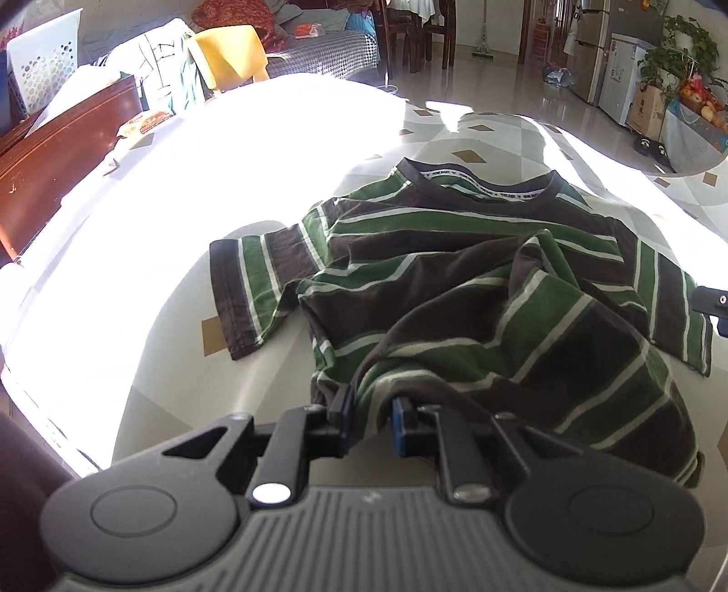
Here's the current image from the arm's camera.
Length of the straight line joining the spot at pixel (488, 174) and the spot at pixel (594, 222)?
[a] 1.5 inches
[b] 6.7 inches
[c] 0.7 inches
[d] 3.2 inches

b

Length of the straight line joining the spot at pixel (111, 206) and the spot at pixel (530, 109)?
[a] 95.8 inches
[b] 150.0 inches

a

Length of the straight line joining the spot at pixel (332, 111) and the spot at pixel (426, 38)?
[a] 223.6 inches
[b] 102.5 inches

b

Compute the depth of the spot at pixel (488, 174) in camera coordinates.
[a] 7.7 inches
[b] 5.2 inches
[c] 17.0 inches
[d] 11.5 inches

c

